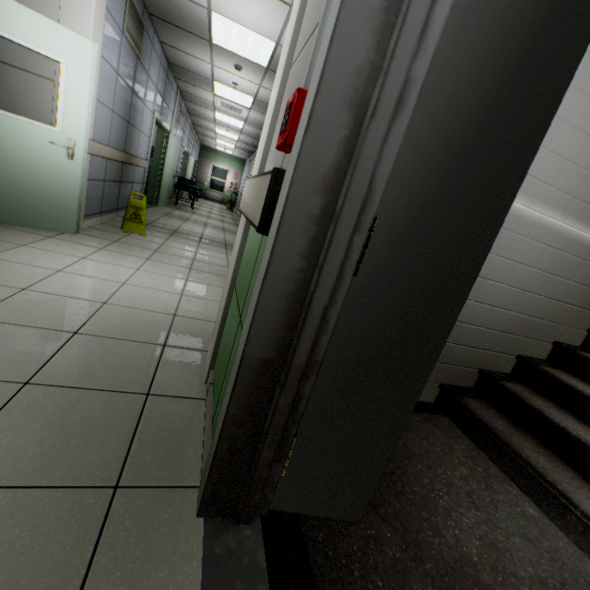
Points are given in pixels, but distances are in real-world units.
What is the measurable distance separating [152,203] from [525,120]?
9206 mm

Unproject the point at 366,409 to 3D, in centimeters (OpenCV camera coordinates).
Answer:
(24, 39, 100)

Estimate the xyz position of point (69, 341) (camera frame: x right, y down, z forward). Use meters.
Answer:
(-1.28, 0.27, 1.68)

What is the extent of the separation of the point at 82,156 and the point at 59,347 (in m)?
2.75

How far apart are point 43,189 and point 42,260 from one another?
115 cm

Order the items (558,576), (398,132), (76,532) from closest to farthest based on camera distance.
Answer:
(398,132)
(76,532)
(558,576)

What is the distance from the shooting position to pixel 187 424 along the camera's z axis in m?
1.37

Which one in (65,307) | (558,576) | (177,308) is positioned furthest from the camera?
(177,308)

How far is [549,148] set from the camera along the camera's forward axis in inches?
70.3

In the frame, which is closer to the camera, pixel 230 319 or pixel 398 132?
pixel 398 132

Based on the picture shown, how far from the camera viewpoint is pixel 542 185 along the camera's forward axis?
1.86 metres

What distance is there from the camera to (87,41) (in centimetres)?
300

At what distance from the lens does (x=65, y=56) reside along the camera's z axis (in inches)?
116

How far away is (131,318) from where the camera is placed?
2131 mm

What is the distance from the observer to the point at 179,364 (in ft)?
5.85

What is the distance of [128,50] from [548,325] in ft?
20.2

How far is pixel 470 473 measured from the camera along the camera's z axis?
5.36 ft

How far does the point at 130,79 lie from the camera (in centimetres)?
462

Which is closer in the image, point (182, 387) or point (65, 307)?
point (182, 387)

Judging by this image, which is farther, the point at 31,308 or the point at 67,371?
the point at 31,308

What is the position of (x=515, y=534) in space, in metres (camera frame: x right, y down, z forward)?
(1.00, 1.08, 1.33)

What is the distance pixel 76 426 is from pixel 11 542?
16.8 inches

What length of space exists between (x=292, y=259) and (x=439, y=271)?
0.44m
